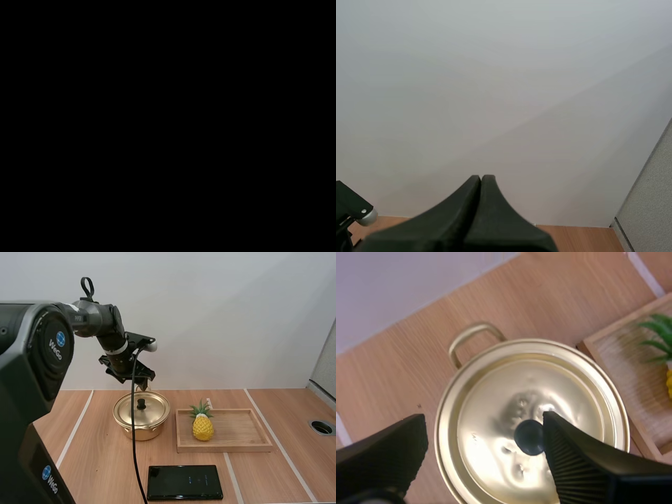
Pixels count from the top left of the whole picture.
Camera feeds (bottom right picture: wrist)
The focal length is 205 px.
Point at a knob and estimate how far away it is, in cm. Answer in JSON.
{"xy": [530, 437], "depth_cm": 15.6}
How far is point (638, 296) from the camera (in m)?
0.266
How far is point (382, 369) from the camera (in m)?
0.269
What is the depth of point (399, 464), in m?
0.088
